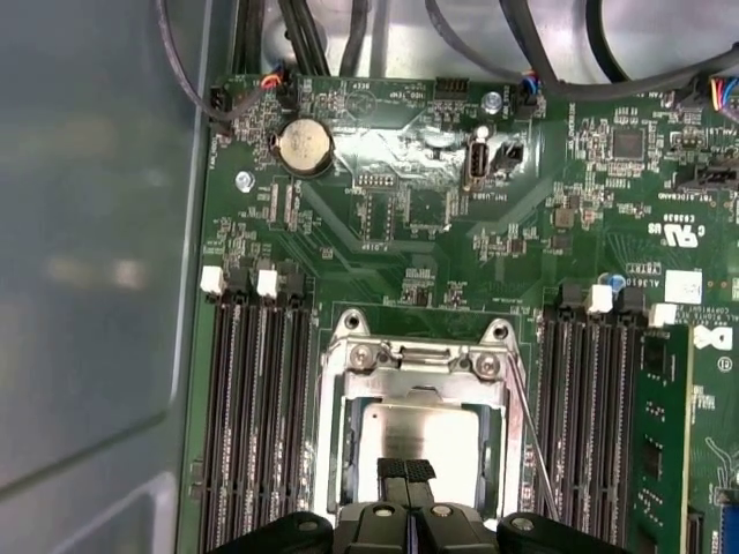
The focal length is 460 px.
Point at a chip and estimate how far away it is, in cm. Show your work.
Position in the image: (627, 139)
Edges: (612, 144), (643, 144)
Apparent size = 643 - 612 = 31 px
Actual size ~ 1.2 cm
Distance = focal length * actual size / apparent size = 460 * 1.2 / 31 = 17.8 cm
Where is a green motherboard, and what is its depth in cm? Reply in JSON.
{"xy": [594, 193], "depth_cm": 17.2}
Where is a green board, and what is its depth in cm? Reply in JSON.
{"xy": [386, 233], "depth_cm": 17.6}
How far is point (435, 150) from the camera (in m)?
0.176
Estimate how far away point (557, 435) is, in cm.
16.6
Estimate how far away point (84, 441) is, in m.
0.124
